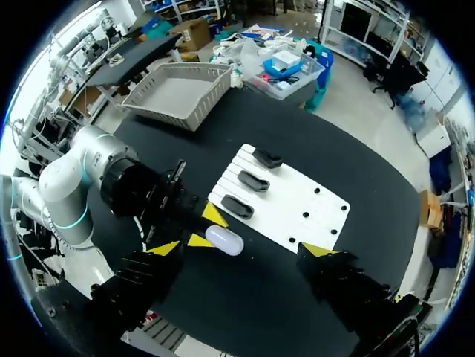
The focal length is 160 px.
Query: Along its longest axis, how long is the case at (x=224, y=239)? Roughly is fine.
Result: approximately 5cm
Query: i need the depth for the board at (x=297, y=204)
Roughly is fine.
Result: approximately 32cm
Query: Estimate, in the real 3D scene, the distance from the case at (x=224, y=239) to the board at (x=297, y=204). Roughly is fine.
Result: approximately 20cm
Query: How far does the camera sit from the case at (x=224, y=239)? Roughly is fine.
Result: approximately 18cm
